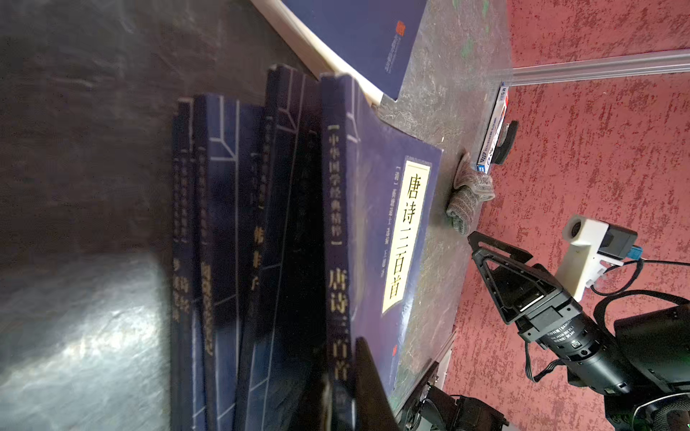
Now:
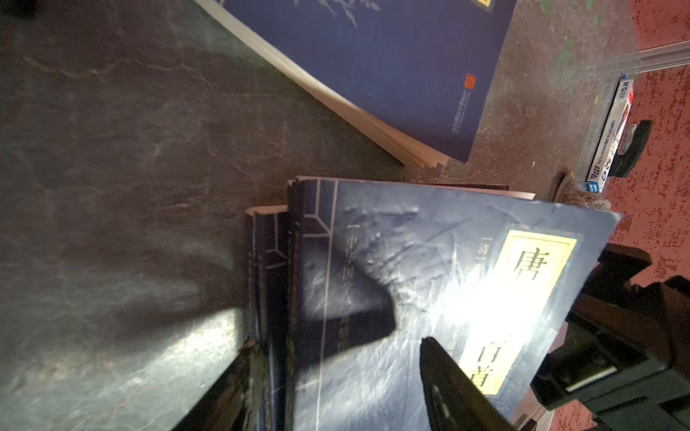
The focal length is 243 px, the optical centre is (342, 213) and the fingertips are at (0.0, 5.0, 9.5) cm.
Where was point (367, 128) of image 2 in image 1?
[307, 54]
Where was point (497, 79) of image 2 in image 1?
[418, 52]
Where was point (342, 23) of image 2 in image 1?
out of view
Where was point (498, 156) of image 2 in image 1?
[418, 124]
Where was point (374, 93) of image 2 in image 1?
[317, 14]
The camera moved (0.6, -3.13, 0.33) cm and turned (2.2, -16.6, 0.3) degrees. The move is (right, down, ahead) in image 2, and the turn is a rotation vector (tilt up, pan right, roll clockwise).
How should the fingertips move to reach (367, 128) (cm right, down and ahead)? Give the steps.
In image 1: (307, 54)
Lens distortion: small, but non-square pixels can throw off triangulation
Depth ≈ 12.5 cm
Right of the camera ≈ 1.3 cm
Down from the camera ≈ -4.1 cm
From the fingertips = (right, down, depth) - fingertips = (1.3, -4.1, 12.5) - (0.0, 5.0, 9.5) = (1.3, -9.1, 3.0) cm
Is that point where the fingertips would close? no
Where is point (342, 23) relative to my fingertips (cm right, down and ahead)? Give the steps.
In image 1: out of view, so can't triangulate
Depth ≈ 10.4 cm
Right of the camera ≈ 0.0 cm
Down from the camera ≈ -7.7 cm
From the fingertips = (right, down, depth) - fingertips = (0.0, -7.7, 10.4) - (0.0, 5.0, 9.5) = (0.0, -12.7, 0.9) cm
Is that point where the fingertips would close? no
